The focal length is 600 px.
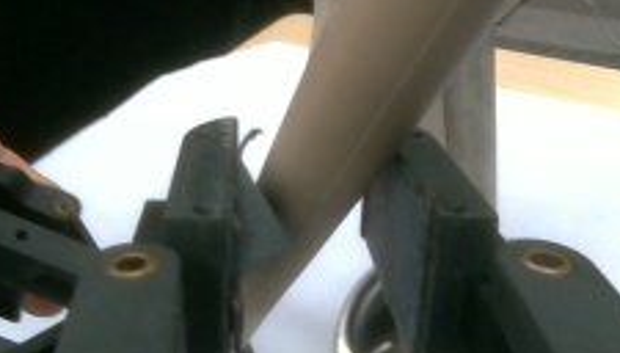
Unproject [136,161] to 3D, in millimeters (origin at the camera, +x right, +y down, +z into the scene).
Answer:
(-145, -13, 487)

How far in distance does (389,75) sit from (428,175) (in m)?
0.015

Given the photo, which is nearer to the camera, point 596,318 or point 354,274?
point 596,318

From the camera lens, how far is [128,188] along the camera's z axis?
461 mm

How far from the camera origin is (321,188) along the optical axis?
0.100 m

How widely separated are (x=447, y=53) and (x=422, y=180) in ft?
0.058

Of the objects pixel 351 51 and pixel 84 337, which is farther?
pixel 351 51

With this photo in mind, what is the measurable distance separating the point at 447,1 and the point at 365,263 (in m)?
0.310

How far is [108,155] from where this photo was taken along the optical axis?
0.500m

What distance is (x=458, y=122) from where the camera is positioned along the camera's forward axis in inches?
9.09

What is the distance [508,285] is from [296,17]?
2.118 feet

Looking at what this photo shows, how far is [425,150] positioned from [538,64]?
490 millimetres

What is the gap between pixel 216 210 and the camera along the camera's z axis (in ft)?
0.254

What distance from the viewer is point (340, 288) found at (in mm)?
365

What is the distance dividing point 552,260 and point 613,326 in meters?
0.013

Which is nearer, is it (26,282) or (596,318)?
(596,318)

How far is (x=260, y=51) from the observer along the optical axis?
0.604 m

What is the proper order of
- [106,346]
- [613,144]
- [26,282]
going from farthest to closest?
[613,144] > [26,282] > [106,346]

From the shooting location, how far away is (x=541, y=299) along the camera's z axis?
0.228 feet

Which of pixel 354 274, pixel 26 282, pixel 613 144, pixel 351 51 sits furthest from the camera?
pixel 613 144

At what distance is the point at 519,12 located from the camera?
1.922 m

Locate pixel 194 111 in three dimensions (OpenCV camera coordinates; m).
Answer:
(-0.106, -0.059, 0.534)

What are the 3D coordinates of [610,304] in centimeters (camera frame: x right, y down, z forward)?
(3.2, 1.4, 7.0)
